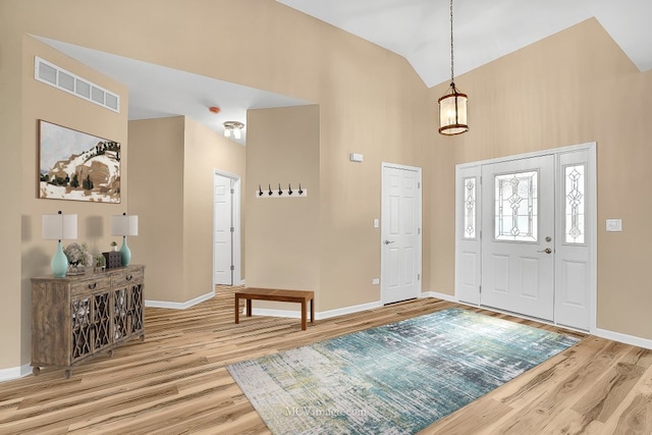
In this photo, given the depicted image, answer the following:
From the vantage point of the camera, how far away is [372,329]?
4059 mm

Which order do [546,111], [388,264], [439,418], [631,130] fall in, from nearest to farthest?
[439,418] → [631,130] → [546,111] → [388,264]

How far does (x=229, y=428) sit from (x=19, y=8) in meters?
3.65

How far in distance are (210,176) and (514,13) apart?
4809mm

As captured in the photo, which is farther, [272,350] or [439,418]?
[272,350]

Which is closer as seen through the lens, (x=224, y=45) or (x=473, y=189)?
(x=224, y=45)

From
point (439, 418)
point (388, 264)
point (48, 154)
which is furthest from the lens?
point (388, 264)

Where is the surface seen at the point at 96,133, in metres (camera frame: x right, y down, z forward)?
(-2.34, -0.85, 3.49)

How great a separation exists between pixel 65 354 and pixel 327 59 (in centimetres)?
424

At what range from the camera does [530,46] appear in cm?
447

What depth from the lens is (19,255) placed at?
2.80m

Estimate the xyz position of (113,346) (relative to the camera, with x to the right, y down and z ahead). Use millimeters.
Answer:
(-1978, 1205, 3189)

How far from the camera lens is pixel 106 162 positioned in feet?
11.9

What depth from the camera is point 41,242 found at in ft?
9.74

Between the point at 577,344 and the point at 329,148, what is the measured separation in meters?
3.57

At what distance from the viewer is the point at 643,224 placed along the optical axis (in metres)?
3.51

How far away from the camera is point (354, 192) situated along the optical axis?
4.83 m

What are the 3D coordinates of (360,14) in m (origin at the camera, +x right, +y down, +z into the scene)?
(0.44, -2.62, 4.43)

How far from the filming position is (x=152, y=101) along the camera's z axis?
4.37 m

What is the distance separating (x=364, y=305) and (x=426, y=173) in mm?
2395

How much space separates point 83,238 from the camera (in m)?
3.40

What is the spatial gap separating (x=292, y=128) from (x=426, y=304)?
3280 millimetres

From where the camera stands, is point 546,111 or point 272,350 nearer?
point 272,350
